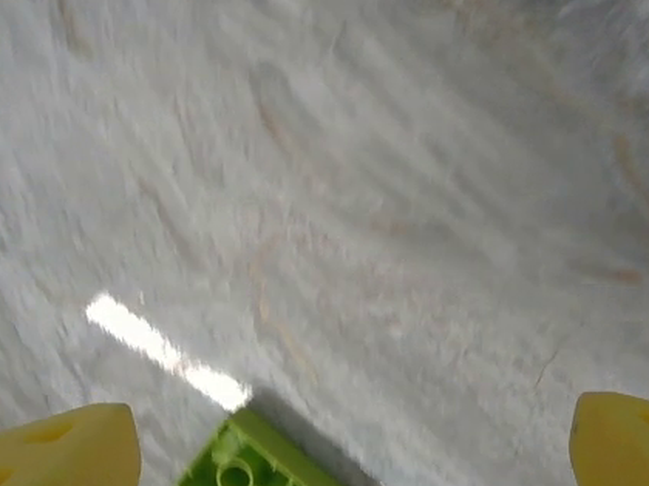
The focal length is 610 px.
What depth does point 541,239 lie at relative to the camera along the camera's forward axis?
21.6cm

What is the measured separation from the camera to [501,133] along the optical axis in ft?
0.71

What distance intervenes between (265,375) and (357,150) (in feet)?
0.30

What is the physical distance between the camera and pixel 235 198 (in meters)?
0.24

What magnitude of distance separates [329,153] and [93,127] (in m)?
0.10

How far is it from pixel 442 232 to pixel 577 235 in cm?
4.8

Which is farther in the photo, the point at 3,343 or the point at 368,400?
the point at 3,343

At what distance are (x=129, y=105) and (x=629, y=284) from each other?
20.4cm

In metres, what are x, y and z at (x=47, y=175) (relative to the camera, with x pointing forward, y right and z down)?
(0.252, -0.115, -0.029)

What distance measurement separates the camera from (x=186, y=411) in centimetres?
24.1

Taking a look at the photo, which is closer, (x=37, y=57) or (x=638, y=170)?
(x=638, y=170)

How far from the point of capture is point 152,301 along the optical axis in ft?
0.80

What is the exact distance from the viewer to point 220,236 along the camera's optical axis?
0.24 metres

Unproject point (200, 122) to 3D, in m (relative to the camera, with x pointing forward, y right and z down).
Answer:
(0.240, -0.050, -0.048)

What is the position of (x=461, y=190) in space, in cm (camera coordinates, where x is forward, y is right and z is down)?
(22.1, 5.1, -2.0)

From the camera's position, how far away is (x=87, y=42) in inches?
9.81

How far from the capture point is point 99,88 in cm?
24.8

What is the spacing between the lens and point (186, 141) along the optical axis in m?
0.24

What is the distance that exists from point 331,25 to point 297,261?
0.304ft

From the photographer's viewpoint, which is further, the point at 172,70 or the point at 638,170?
the point at 172,70

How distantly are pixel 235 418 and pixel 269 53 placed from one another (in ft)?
0.46
